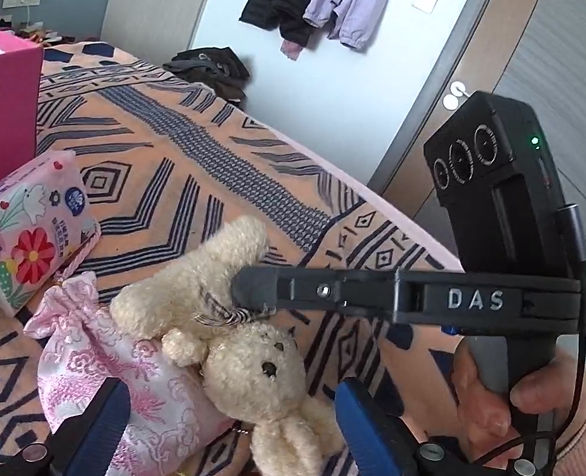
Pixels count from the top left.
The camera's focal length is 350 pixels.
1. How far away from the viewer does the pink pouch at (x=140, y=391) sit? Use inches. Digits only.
4.3
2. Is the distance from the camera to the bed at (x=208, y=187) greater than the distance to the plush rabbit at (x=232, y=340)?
yes
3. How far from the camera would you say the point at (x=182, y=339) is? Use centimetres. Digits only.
12.5
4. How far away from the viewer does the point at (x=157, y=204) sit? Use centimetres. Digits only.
23.4
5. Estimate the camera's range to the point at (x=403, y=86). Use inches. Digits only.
49.3
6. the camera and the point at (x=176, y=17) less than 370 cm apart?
yes
